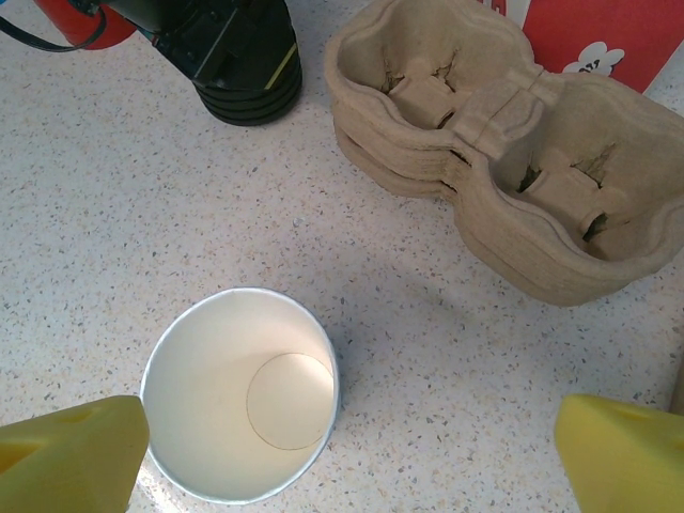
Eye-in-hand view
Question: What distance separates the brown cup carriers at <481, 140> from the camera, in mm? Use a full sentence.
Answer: The range from the camera to the brown cup carriers at <481, 140> is 224 mm.

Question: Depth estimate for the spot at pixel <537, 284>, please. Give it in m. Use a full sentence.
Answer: The estimated depth of the spot at pixel <537, 284> from the camera is 0.226 m.

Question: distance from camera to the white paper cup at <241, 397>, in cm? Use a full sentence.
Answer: From the viewpoint of this photo, the white paper cup at <241, 397> is 27.4 cm away.

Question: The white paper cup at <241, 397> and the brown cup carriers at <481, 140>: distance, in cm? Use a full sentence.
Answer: The Euclidean distance from the white paper cup at <241, 397> to the brown cup carriers at <481, 140> measures 21.5 cm.

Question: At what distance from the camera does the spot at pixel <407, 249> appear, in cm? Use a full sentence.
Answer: The z-distance from the camera to the spot at pixel <407, 249> is 30.8 cm.

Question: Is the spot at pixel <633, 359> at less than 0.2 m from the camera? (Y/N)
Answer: N

